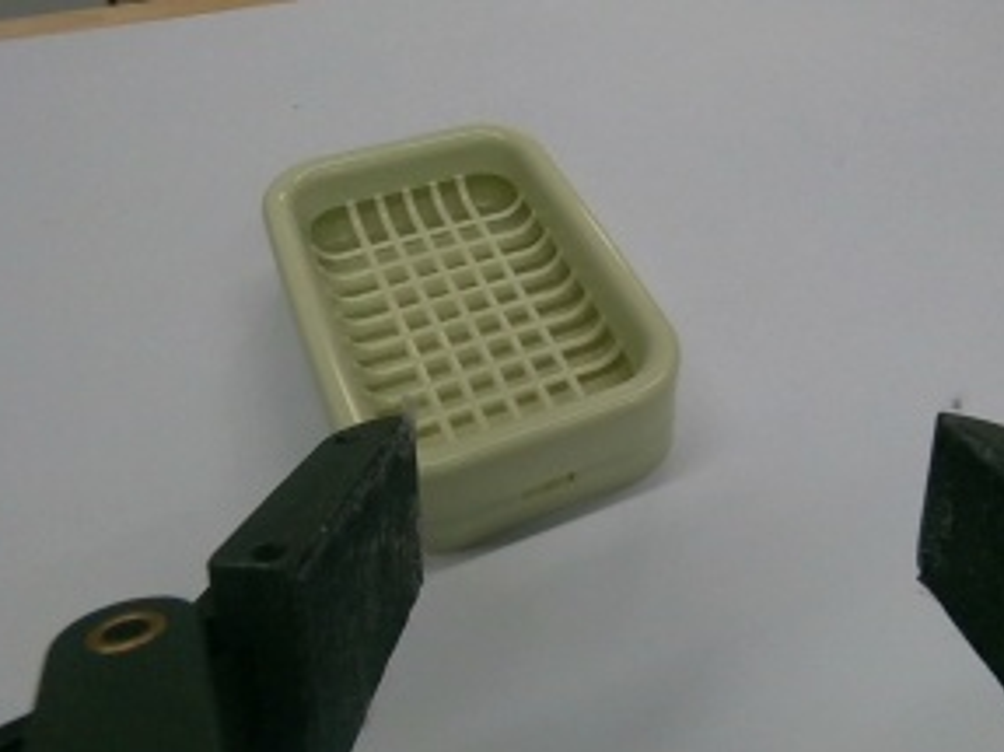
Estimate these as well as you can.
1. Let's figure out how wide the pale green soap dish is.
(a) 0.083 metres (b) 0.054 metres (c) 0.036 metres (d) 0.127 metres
a
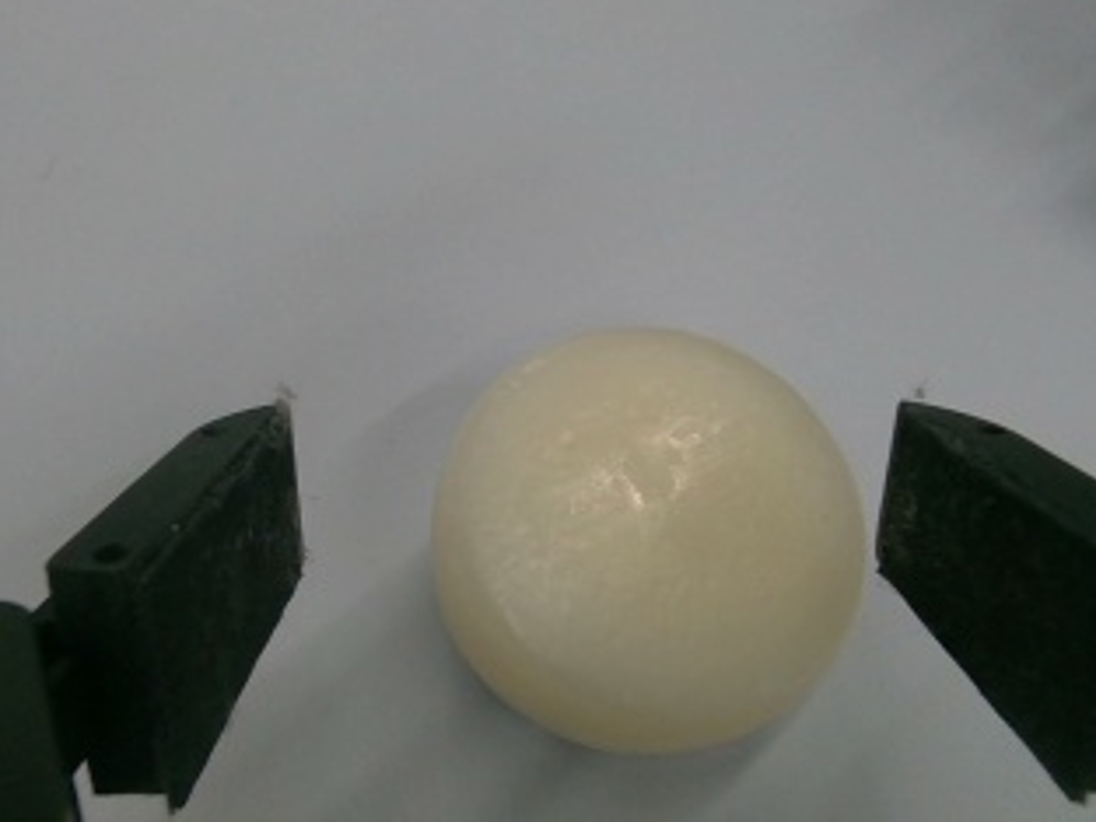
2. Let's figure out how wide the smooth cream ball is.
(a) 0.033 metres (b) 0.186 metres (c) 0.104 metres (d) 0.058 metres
d
